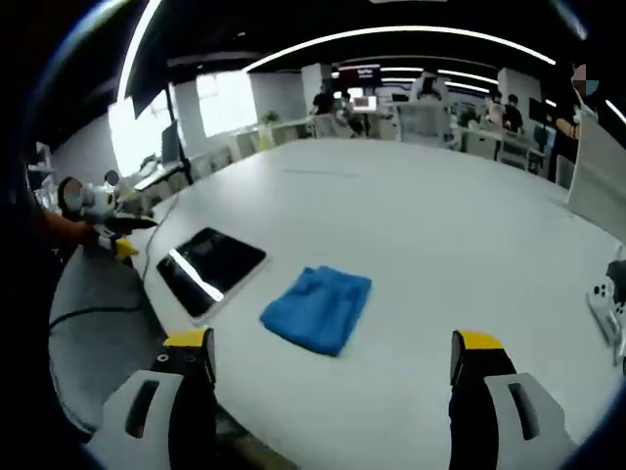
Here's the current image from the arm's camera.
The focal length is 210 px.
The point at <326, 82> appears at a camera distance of 3.4 m.
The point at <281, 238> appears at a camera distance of 0.4 m.
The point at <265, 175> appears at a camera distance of 0.7 m.
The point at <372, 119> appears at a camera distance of 2.8 m.
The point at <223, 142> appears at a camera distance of 4.4 m.
